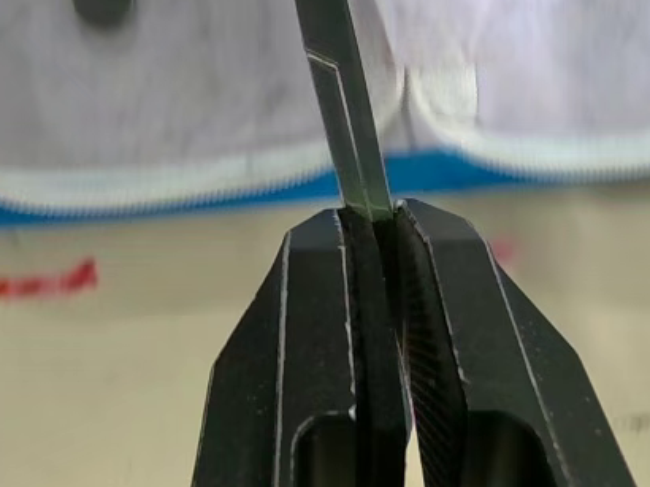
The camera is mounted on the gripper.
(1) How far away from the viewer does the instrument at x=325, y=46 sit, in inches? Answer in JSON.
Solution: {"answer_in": 4.6}
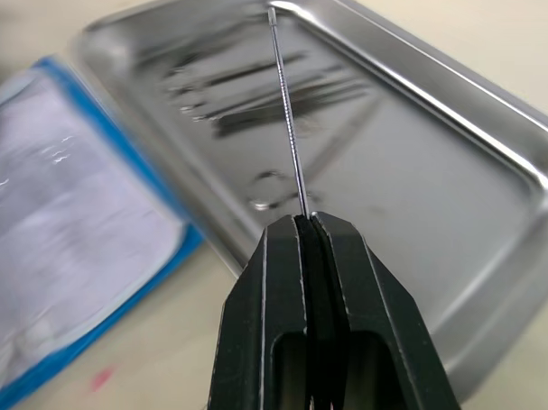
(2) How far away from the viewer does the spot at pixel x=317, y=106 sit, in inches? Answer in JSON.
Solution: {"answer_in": 9.9}
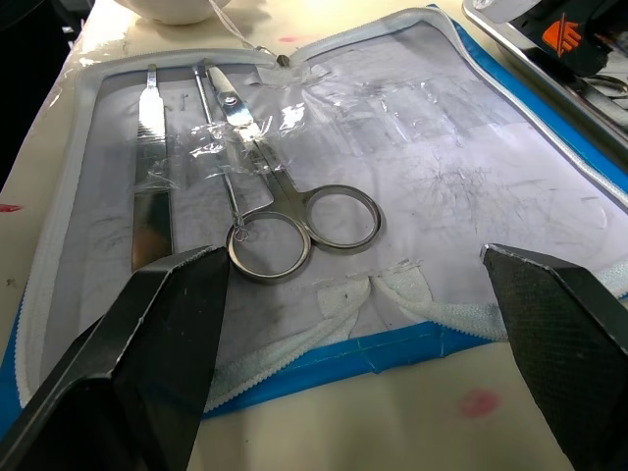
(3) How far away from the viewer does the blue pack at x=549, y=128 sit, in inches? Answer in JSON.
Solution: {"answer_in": 5.6}
